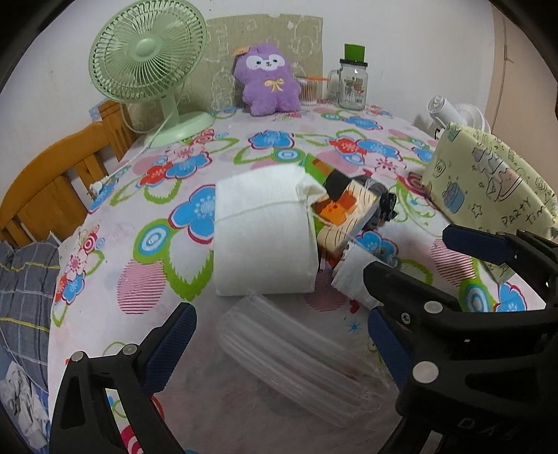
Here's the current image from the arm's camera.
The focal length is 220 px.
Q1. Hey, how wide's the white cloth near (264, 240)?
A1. Approx. 69 millimetres.

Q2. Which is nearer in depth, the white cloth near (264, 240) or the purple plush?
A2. The white cloth.

